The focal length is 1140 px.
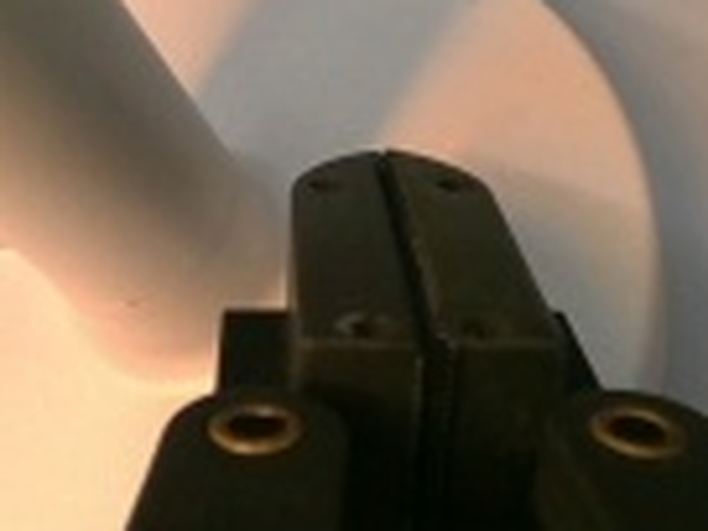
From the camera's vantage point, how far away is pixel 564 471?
67 millimetres

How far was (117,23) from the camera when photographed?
0.09 m

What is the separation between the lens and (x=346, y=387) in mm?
73

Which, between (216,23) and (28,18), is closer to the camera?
(28,18)

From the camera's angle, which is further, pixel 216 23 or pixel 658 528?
pixel 216 23

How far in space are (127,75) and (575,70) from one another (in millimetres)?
56

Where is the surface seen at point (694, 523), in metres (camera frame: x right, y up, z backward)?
(0.018, -0.013, -0.062)

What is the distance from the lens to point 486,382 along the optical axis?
2.84 inches

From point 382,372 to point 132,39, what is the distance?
0.120 feet

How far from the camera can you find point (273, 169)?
12.8cm

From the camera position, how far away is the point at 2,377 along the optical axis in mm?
126

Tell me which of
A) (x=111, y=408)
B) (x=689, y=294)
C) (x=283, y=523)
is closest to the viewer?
(x=283, y=523)

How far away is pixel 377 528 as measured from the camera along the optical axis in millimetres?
75

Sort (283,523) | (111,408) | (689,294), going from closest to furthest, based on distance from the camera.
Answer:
(283,523) → (111,408) → (689,294)

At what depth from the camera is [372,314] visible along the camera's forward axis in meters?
0.07

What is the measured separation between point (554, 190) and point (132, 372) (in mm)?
48

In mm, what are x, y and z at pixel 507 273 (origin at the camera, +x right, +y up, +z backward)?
(11, 0, -81)

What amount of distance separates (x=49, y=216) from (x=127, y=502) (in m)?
0.04

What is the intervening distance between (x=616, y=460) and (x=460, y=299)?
1.5 cm

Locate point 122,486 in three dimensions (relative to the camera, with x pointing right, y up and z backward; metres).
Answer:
(-0.024, -0.023, -0.117)

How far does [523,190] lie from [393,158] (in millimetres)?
21

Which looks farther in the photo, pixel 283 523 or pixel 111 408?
pixel 111 408

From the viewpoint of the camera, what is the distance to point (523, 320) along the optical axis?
0.245ft
